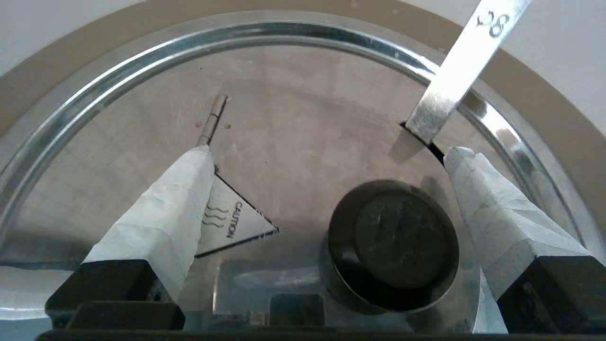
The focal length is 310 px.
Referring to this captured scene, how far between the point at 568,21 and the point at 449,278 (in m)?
0.199

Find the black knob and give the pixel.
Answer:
(392, 246)

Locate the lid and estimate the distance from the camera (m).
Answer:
(294, 136), 0.144 m

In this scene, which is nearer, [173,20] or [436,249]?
[436,249]

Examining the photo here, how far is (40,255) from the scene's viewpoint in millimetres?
113

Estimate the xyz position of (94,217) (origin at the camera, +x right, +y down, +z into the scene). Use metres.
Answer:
(-0.083, 0.017, 0.122)

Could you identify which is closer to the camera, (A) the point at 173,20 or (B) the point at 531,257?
(B) the point at 531,257

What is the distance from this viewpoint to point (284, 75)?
15.9cm

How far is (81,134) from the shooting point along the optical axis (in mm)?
137

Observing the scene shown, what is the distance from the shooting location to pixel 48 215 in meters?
0.120

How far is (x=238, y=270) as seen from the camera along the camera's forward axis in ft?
0.381

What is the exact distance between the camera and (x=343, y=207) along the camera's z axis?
108 mm

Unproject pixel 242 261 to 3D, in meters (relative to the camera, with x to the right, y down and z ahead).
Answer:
(-0.023, 0.033, 0.118)

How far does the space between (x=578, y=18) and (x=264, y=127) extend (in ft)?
0.696

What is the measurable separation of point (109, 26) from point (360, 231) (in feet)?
0.559

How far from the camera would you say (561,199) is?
137 mm

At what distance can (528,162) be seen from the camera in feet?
0.479

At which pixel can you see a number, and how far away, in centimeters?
[498, 26], 11.5 centimeters

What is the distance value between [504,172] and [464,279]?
0.059 meters

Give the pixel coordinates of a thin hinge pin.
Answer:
(211, 120)

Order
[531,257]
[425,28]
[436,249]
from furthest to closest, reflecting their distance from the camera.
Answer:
[425,28] → [436,249] → [531,257]
